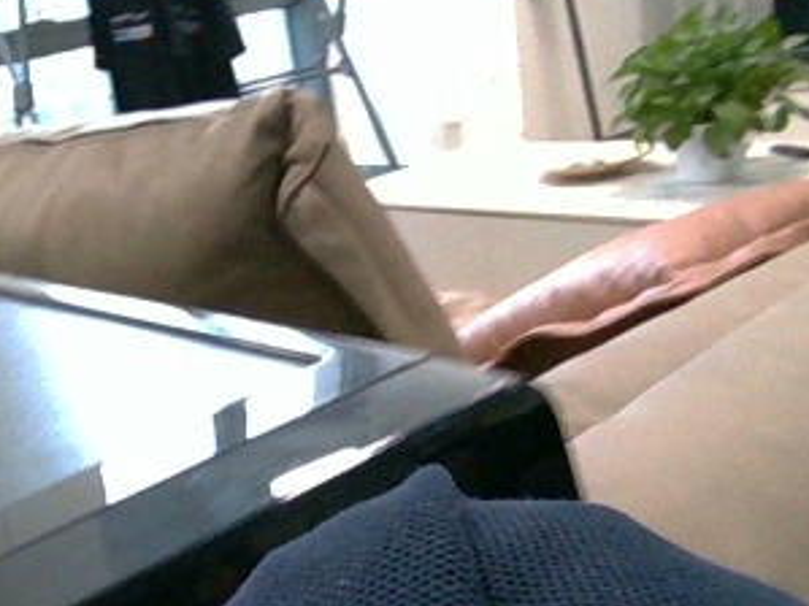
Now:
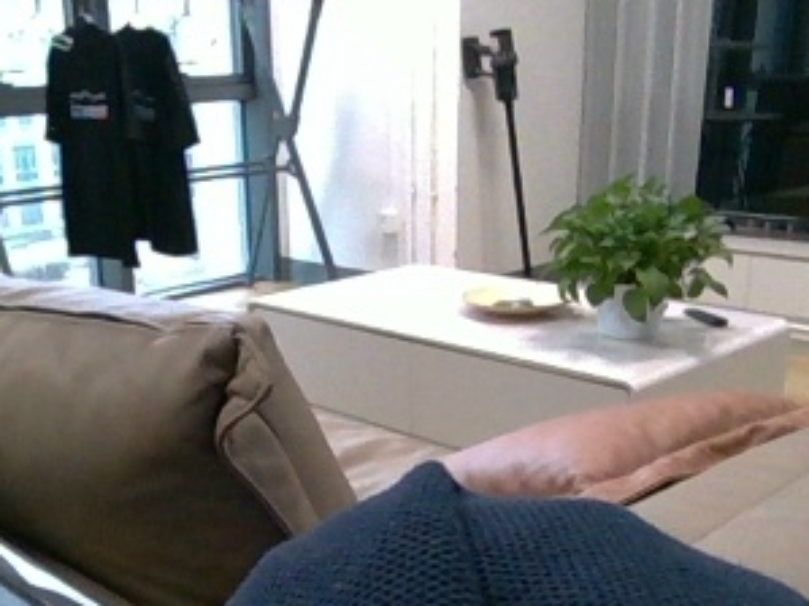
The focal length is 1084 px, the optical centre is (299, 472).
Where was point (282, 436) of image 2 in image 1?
[347, 211]
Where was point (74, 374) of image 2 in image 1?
[129, 182]
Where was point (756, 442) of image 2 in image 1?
out of view
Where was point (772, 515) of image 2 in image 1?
out of view
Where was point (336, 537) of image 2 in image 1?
on the gripper
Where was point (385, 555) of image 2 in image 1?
on the gripper
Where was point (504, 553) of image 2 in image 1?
on the gripper
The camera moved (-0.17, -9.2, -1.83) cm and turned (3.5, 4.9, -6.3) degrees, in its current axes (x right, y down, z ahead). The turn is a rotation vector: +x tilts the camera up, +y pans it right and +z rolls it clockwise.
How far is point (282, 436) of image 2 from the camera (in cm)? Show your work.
Match in image 1: (347, 211)
Lens distortion: small
Corrected for the turn = (347, 211) rotated by (-3.5, -4.9, 6.3) degrees = (279, 282)
Shift in y = 282 - 436 = -154 px
Pixels from centre = 282 - 472 = -190 px
Depth = (focal length * move down - pixels from centre * move ahead) / shift = (1084 * (-9.2) - (-190) * (-1.83)) / (-154) = (-9972.8 - 347.7) / (-154) = -10320.5 / (-154) = 67.0 cm
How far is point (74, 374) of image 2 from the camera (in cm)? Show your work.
Match in image 1: (129, 182)
Lens distortion: small
Corrected for the turn = (129, 182) rotated by (-3.5, -4.9, 6.3) degrees = (65, 226)
Shift in y = 226 - 374 = -148 px
Pixels from centre = 226 - 472 = -246 px
Depth = (focal length * move down - pixels from centre * move ahead) / shift = (1084 * (-9.2) - (-246) * (-1.83)) / (-148) = (-9972.8 - 450.18) / (-148) = -10422.98 / (-148) = 70.4 cm
